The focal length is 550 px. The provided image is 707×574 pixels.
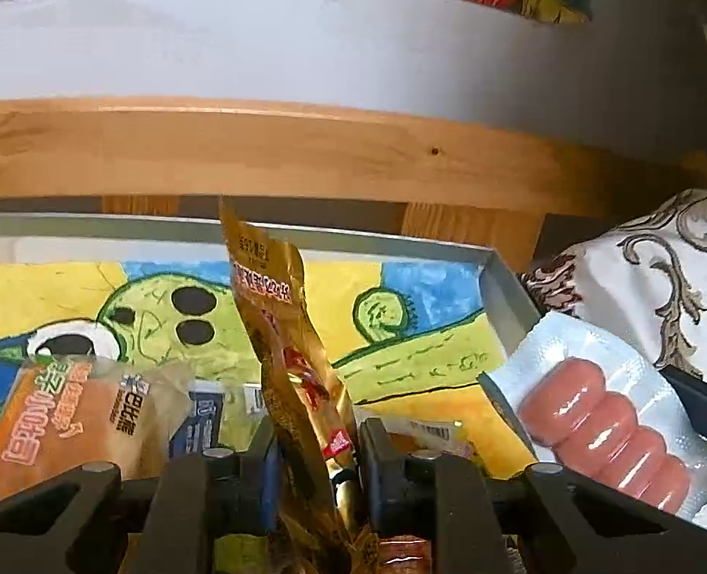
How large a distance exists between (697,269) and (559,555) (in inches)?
11.94

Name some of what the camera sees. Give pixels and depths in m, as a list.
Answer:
- wooden rail (168, 153): 0.289 m
- orange-labelled bread packet (72, 425): 0.146 m
- grey metal tray (504, 281): 0.335 m

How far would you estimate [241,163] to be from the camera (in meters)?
0.306

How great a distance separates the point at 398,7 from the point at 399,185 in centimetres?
13.4

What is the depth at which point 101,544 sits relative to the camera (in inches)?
2.83

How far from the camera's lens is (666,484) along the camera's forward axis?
14.3 cm

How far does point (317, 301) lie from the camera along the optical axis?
1.035 feet

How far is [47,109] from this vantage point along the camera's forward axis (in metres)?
0.254

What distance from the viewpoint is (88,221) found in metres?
0.288

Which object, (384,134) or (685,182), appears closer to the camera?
(384,134)

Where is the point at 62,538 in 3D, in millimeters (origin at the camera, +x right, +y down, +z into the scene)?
(-40, 35, 63)

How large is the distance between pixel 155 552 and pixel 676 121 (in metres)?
0.577

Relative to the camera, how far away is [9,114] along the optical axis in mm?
247

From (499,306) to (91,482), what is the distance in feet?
0.946

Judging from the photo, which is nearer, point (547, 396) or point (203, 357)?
point (547, 396)

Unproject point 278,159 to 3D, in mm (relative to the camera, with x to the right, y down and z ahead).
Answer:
(-43, -74, 312)

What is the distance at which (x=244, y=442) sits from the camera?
237 millimetres

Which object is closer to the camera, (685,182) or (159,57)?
(159,57)
